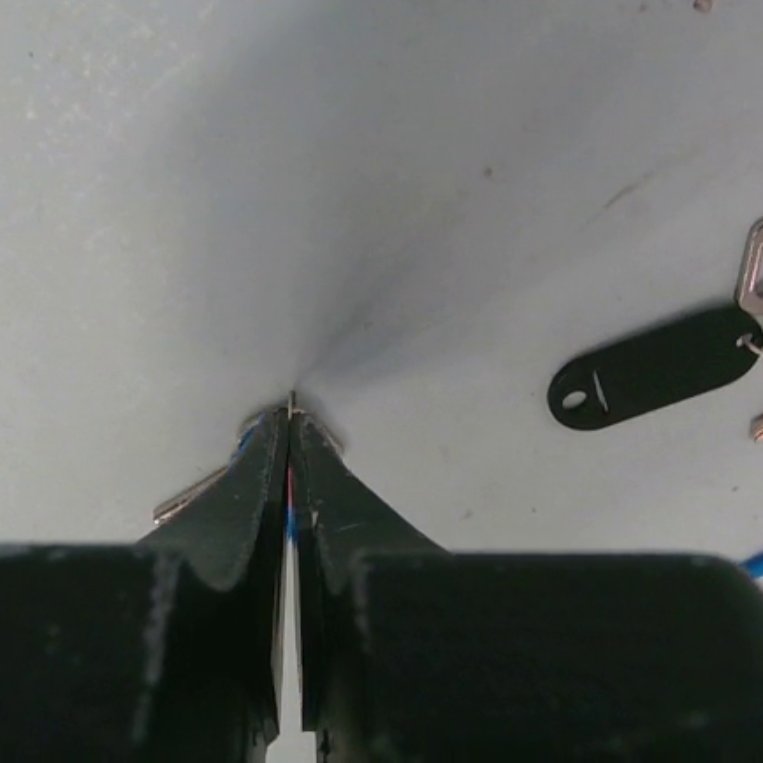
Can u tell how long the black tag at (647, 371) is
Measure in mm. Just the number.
48

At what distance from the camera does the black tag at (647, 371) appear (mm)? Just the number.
156

